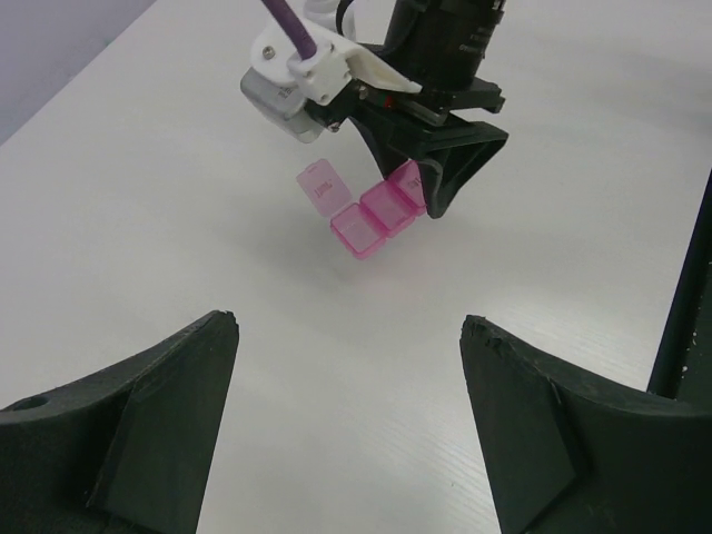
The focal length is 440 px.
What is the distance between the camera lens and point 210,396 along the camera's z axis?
12.3 cm

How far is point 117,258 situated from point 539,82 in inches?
18.48

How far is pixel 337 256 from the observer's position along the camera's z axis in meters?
0.397

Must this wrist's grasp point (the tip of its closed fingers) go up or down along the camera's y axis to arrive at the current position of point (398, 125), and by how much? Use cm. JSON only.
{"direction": "up", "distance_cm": 9.2}

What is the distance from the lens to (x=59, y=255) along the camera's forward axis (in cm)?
42.9

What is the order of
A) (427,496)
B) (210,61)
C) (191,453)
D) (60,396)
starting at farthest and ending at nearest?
(210,61)
(427,496)
(191,453)
(60,396)

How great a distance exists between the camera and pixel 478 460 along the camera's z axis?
0.314 meters

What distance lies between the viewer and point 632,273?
364 millimetres

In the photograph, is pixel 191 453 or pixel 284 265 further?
pixel 284 265

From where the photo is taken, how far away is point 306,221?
0.416 meters

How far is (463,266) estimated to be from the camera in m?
0.381

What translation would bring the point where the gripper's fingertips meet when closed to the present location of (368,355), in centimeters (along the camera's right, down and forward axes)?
(1.3, 5.2, 20.6)

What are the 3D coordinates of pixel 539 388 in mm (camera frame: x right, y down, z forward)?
(36, 24, 87)

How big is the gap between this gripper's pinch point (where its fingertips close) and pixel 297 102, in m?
0.099

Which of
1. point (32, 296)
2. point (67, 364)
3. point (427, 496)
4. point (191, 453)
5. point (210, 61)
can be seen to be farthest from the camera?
point (210, 61)

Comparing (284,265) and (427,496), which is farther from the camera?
(284,265)

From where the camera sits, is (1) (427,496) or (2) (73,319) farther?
(2) (73,319)

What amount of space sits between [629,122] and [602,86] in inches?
2.13

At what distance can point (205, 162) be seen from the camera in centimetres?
46.1

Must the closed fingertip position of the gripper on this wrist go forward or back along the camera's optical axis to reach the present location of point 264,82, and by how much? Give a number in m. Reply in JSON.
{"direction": "forward", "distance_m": 0.043}

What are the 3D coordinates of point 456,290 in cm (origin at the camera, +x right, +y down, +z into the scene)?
(8.5, 1.8, 37.2)

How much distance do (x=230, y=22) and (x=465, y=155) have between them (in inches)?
17.21

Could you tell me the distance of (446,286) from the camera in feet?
1.229

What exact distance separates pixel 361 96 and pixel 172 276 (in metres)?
0.268

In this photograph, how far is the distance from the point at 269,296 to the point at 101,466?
31.9 cm

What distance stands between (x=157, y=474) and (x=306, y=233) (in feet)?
1.085

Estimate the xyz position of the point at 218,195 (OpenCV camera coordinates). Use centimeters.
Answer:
(-14.0, -7.5, 44.0)
